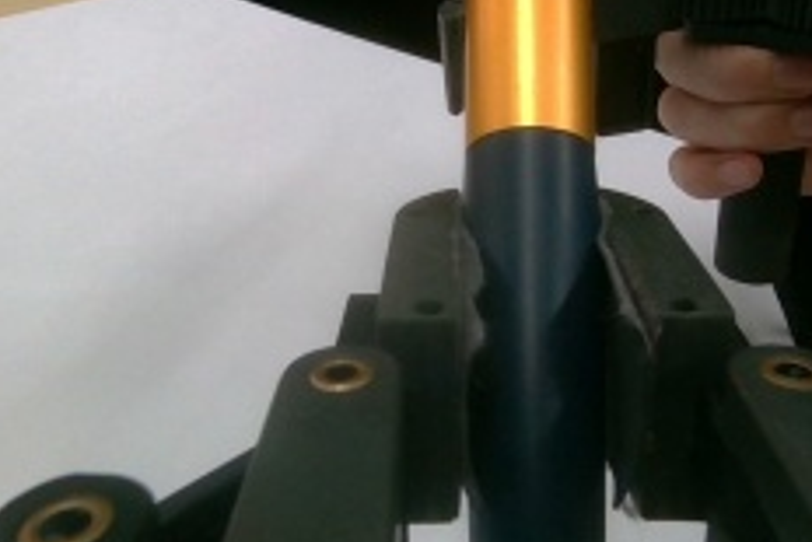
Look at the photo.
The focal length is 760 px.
### To focus on the dark handle instead of the gold ferrule, should a photographer set the lens farther or nearer?
farther

### For a person facing the camera, which one is on their left, the dark handle or the gold ferrule?
the dark handle

### After turning the picture upside down, would the gold ferrule end up nearer the top edge than the dark handle?
no

### If I push the gold ferrule from its right side, will it move toward the centre or away from the centre of the photo?
toward the centre

### If the gripper traveled in a straight line from the camera to each object, which trip would be shorter, the dark handle or the gold ferrule?
the gold ferrule

### If the image were cropped to keep only x < width / 2, would the dark handle be cut out?
yes

